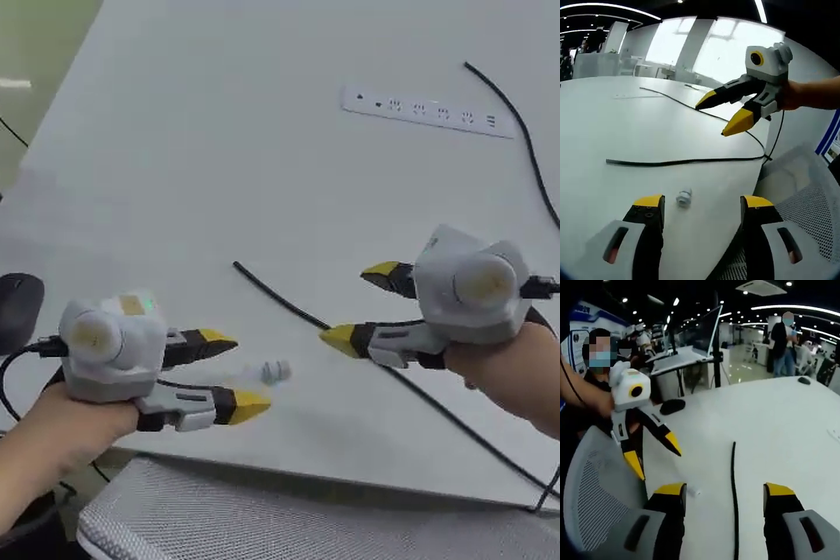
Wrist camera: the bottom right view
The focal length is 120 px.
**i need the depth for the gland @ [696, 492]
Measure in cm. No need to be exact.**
22 centimetres

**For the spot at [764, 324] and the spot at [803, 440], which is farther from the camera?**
the spot at [764, 324]

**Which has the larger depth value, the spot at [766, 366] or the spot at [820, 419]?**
the spot at [766, 366]

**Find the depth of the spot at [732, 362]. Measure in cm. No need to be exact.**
357 centimetres

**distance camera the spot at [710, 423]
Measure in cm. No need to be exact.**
38 centimetres

